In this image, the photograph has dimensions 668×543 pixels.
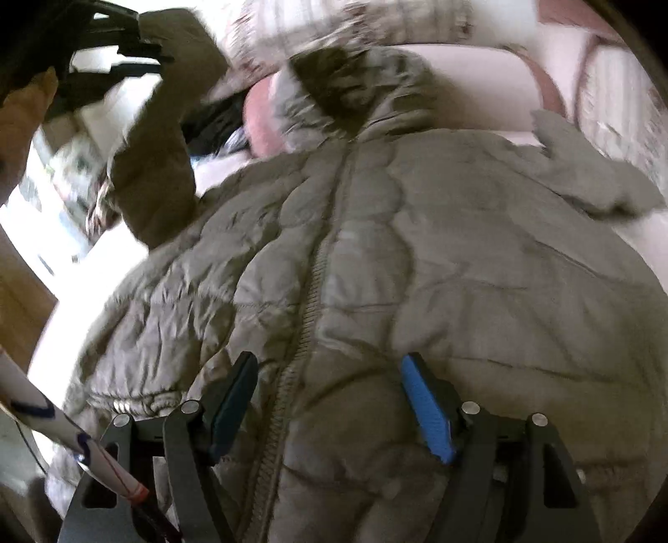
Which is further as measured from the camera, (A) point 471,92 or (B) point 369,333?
(A) point 471,92

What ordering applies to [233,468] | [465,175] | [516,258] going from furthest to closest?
1. [465,175]
2. [516,258]
3. [233,468]

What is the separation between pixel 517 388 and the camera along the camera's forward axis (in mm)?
81

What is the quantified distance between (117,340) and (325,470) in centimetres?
20.9

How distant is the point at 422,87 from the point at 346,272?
375mm

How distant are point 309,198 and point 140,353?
0.21 metres

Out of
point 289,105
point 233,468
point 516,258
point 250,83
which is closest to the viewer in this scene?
point 233,468

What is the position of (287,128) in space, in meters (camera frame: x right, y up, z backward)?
(-0.070, 0.269, -0.367)

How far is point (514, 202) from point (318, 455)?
226mm

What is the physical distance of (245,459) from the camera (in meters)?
0.09

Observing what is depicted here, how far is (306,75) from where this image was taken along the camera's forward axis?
1.125 feet

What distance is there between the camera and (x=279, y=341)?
137 mm

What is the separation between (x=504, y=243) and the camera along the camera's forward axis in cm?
13.7

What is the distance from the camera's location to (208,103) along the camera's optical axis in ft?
1.78

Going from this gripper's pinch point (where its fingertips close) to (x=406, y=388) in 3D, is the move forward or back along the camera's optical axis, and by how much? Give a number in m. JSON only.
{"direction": "back", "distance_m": 0.030}

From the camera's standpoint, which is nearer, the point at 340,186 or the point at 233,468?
the point at 233,468

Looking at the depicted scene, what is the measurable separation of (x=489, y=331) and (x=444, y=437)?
0.06m

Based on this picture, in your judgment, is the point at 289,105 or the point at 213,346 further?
the point at 289,105

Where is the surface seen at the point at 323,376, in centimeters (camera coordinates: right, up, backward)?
(-0.3, -4.2, -11.6)

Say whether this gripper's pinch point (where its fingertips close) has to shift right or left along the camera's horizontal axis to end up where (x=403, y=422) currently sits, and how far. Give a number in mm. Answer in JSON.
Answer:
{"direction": "right", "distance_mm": 29}

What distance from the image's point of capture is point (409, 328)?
122mm

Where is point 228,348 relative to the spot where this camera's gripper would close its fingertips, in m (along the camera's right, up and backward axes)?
(-0.060, 0.001, -0.010)

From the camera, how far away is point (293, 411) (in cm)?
10.7

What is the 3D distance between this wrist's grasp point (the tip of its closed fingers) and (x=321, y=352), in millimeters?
7

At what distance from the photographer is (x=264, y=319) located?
15.1 centimetres

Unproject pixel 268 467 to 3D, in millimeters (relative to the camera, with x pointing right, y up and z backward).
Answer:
(-26, -77, -88)

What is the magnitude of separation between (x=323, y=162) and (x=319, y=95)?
20.2cm
